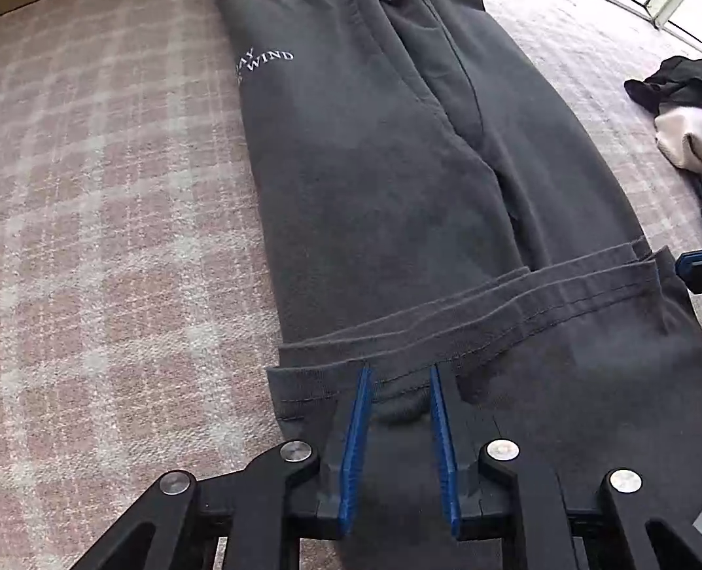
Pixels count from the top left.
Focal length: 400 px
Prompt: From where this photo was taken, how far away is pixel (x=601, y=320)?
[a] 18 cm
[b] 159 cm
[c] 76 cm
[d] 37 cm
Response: a

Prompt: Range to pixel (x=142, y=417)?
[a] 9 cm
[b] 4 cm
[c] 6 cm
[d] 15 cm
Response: d

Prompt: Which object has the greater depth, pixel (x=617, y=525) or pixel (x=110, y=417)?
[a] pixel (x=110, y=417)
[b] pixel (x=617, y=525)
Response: a

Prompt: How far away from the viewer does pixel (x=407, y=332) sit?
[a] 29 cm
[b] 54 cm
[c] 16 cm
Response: c

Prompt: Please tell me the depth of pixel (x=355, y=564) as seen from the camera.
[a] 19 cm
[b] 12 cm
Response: b

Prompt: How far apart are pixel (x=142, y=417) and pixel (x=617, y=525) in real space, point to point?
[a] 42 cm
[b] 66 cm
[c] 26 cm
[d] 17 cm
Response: d

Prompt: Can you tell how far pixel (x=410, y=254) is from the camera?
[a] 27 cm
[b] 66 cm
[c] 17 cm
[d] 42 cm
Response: c

